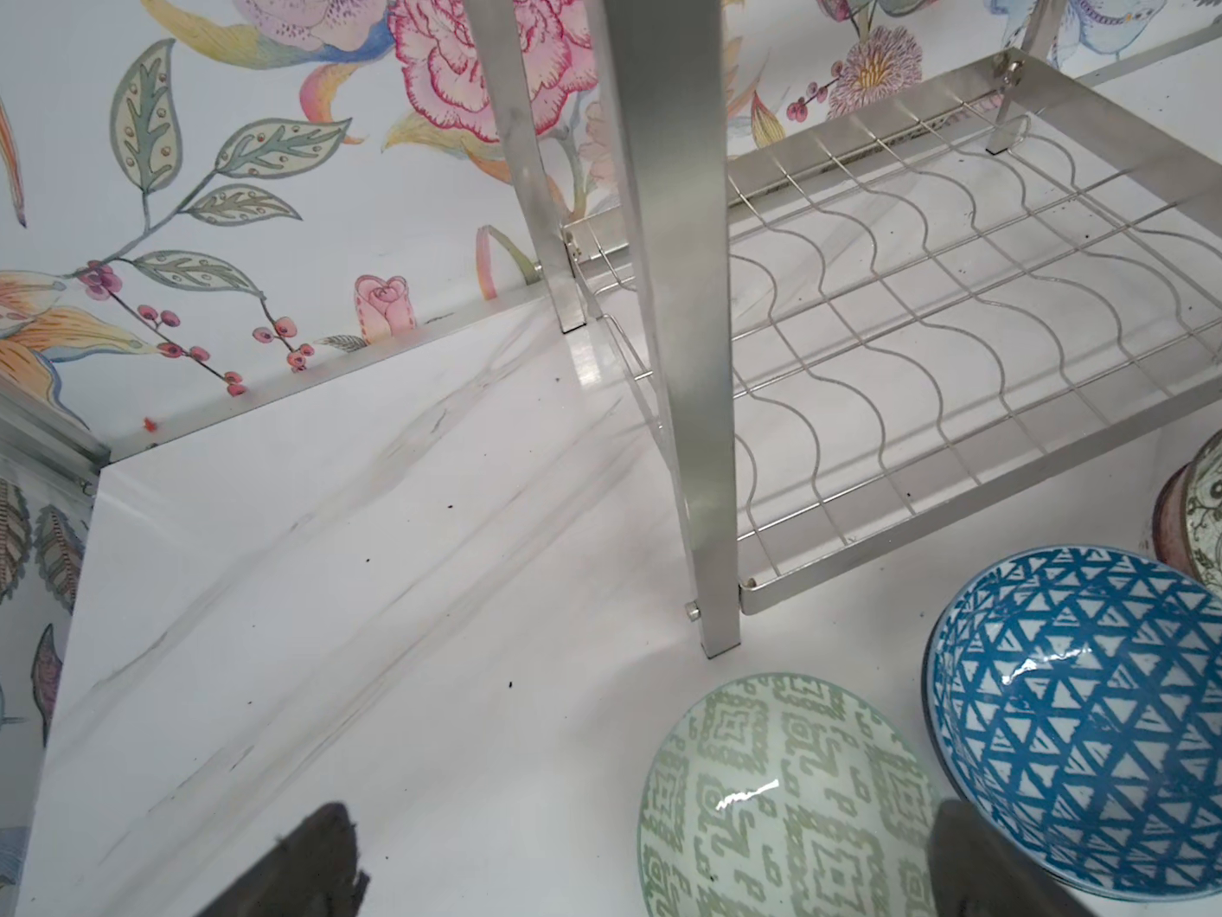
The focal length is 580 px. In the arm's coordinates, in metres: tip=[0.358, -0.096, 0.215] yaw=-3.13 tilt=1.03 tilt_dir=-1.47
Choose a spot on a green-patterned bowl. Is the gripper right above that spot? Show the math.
Green-patterned bowl: pixel (793, 863)
Going straight down, the gripper lands at: (703, 873)
Error right in the picture ~ 0.040 m
Error up in the picture ~ 0.004 m
Picture right, in the arm's axes = (cos(yaw), sin(yaw)) = (cos(-3.13), sin(-3.13)) = (-1.000, -0.012)
Picture up, in the arm's axes = (-sin(yaw), cos(yaw)) = (0.012, -1.000)
Move = error right * picture right + error up * picture up = 0.040 * (-1.000, -0.012) + 0.004 * (0.012, -1.000) = (-0.040, -0.004) m
New position = tip + move = (0.358, -0.096) + (-0.040, -0.004) = (0.318, -0.100) m
Length of the move = sqrt((-0.040)**2 + (-0.004)**2) = 0.040 m
Lined up (within 0.02 m)? 0.040 >= 0.02, so no
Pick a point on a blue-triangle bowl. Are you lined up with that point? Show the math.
Blue-triangle bowl: pixel (1116, 727)
Going straight down, the gripper lands at: (703, 873)
Error right in the picture ~ 0.183 m
Error up in the picture ~ 0.048 m
Picture right, in the arm's axes = (cos(yaw), sin(yaw)) = (cos(-3.13), sin(-3.13)) = (-1.000, -0.012)
Picture up, in the arm's axes = (-sin(yaw), cos(yaw)) = (0.012, -1.000)
Move = error right * picture right + error up * picture up = 0.183 * (-1.000, -0.012) + 0.048 * (0.012, -1.000) = (-0.182, -0.050) m
New position = tip + move = (0.358, -0.096) + (-0.182, -0.050) = (0.176, -0.146) m
Length of the move = sqrt((-0.182)**2 + (-0.050)**2) = 0.189 m
Lined up (within 0.02 m)? 0.189 >= 0.02, so no
